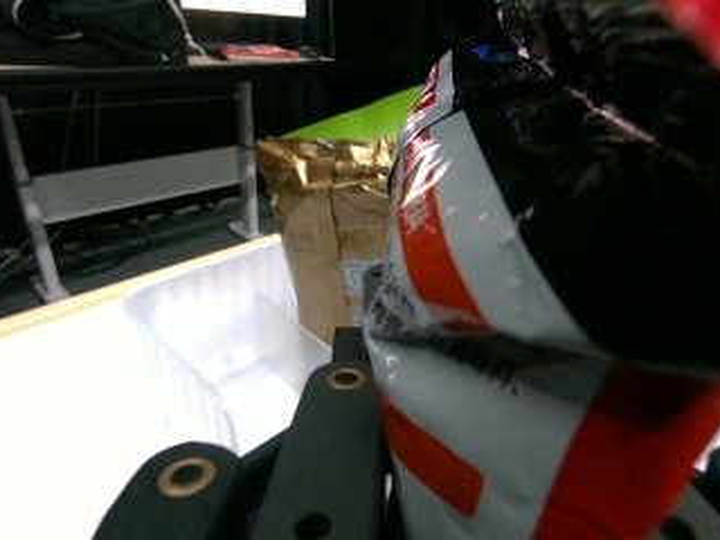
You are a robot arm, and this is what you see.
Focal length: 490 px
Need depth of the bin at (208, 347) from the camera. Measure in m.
Approx. 0.355 m.
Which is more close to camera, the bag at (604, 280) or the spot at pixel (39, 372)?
The bag at (604, 280).
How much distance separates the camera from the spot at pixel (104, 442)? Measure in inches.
Approx. 12.1 in.
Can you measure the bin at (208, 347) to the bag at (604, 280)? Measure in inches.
Approx. 13.5 in.
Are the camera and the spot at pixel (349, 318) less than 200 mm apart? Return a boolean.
False
